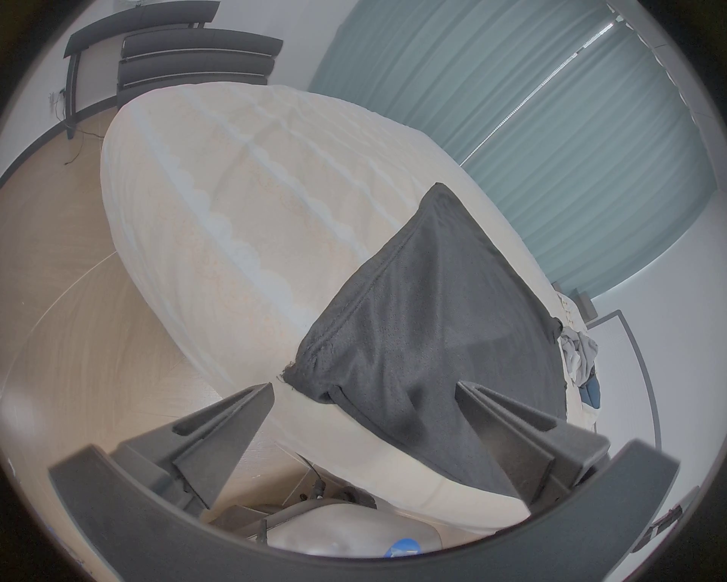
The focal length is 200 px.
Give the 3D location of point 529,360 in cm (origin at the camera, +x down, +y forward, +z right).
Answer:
(11.3, 24.9, 27.2)

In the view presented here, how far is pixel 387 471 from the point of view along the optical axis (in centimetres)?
10.1

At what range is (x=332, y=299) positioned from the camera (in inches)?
4.94

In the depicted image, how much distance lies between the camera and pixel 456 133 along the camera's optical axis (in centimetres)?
111.4

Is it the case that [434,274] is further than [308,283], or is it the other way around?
[434,274]

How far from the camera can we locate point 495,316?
23.2 cm

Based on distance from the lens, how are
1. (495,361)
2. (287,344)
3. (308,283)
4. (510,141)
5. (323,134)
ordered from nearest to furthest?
(287,344) → (308,283) → (495,361) → (323,134) → (510,141)

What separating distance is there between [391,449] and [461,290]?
6.85 inches

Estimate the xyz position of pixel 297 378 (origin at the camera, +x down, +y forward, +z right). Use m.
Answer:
(0.045, 0.093, -0.033)

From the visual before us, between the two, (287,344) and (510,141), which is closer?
(287,344)

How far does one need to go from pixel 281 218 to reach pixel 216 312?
0.079m

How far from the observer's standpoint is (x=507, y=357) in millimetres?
208

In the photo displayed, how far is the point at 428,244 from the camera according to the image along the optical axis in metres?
0.213

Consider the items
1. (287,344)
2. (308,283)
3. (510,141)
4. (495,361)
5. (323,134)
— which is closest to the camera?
(287,344)

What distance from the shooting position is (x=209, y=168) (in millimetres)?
116

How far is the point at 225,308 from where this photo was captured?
97 mm

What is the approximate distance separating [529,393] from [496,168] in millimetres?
1581

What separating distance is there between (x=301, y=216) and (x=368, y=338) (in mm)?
105

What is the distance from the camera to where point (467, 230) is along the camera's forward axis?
323mm

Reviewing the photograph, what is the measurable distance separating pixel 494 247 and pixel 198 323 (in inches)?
19.24

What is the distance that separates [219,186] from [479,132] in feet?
5.555

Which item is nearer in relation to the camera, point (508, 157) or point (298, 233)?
point (298, 233)

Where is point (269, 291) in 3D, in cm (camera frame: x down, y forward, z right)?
(0.1, 10.9, -5.5)
